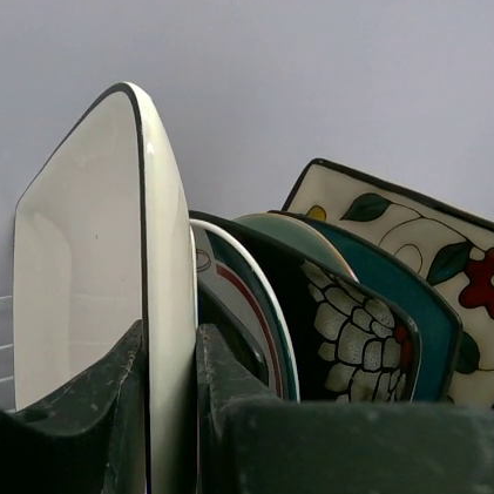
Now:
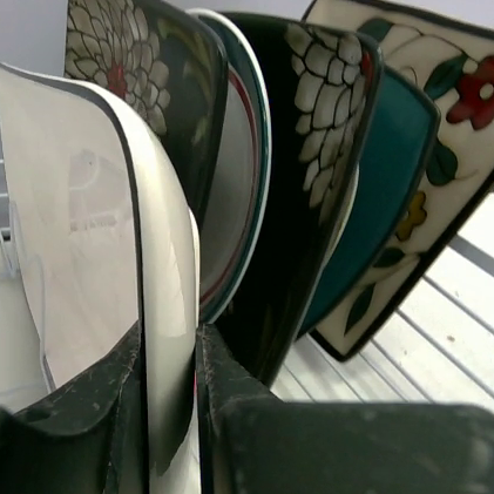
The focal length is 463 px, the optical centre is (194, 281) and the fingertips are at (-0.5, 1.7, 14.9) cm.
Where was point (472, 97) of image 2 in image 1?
[483, 284]
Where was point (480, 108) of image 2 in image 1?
out of view
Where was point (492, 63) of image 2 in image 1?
out of view
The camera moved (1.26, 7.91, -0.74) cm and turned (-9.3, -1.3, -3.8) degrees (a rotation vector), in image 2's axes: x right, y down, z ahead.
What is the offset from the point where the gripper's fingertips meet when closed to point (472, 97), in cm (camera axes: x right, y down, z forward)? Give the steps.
Match in image 1: (483, 284)
Lens distortion: small
With the camera's turn undone = (483, 284) rotated by (9.3, 1.3, 3.8) degrees = (502, 228)
Shift in y = 228 − 97 = 131 px
Pixels from centre = 228 − 281 = -53 px
Depth = (focal length × move down − pixels from centre × move ahead) / shift = (463 × 7.91 − (-53) × (-0.74)) / 131 = (3662.33 − 39.22) / 131 = 3623.11 / 131 = 27.7 cm
Right of the camera ≈ 16.9 cm
Down from the camera ≈ -11.1 cm
Offset = (right, down, depth) − fingertips = (16.9, -11.1, 27.7) − (-0.5, 1.7, 14.9) = (17.4, -12.8, 12.8) cm
Between the fingers? no
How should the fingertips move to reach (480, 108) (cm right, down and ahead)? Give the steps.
Match in image 1: out of view, so can't triangulate
Depth ≈ 26.5 cm
Right of the camera ≈ 16.6 cm
Down from the camera ≈ -10.1 cm
Offset = (right, down, depth) − fingertips = (16.6, -10.1, 26.5) − (-0.5, 1.7, 14.9) = (17.1, -11.8, 11.6) cm
Between the fingers? no
